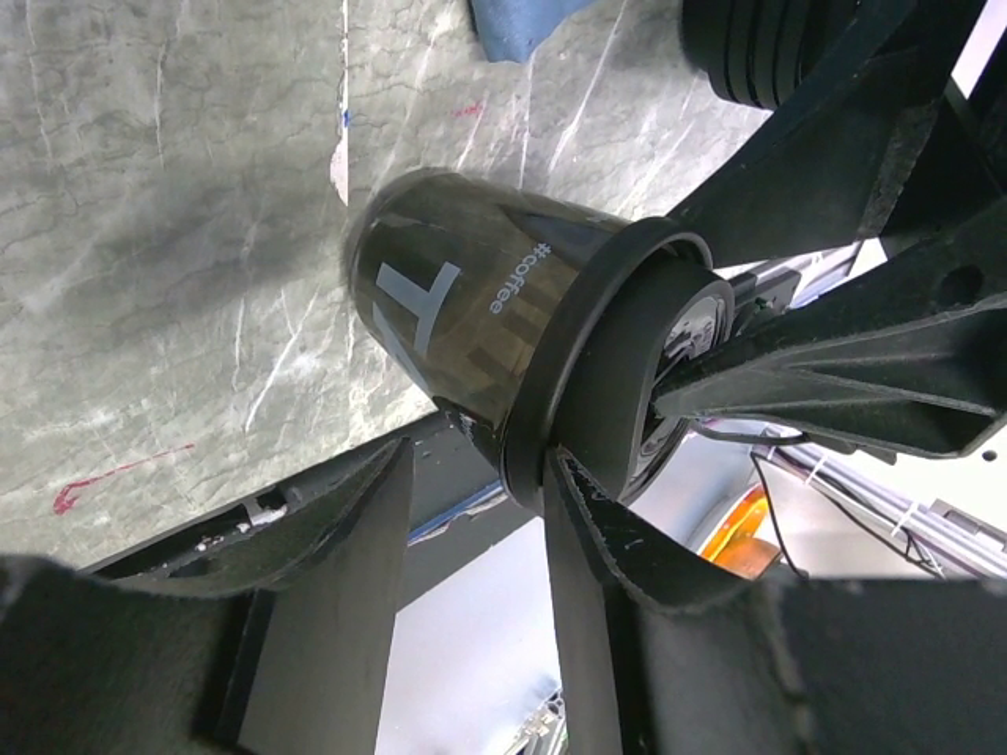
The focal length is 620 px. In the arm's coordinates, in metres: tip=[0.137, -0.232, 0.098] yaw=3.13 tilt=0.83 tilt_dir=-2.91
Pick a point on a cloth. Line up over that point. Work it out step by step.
Cloth: pixel (512, 27)
Where the gripper would land: (282, 309)
Gap right in the picture ≈ 0.081 m
Gap up in the picture ≈ 0.073 m
Picture right, in the arm's axes = (cos(yaw), sin(yaw)) = (cos(3.13), sin(3.13)) = (-1.000, 0.012)
Picture up, in the arm's axes = (-sin(yaw), cos(yaw)) = (-0.012, -1.000)
Move = gap right · picture right + gap up · picture up = 0.081 · (-1.000, 0.012) + 0.073 · (-0.012, -1.000) = (-0.082, -0.072) m
Goal = tip + move = (0.137, -0.232) + (-0.082, -0.072) = (0.055, -0.304) m
Distance to move = √((-0.082)² + (-0.072)²) = 0.109 m
Lined up before the move (within 0.02 m)? 0.109 ≥ 0.02, so no
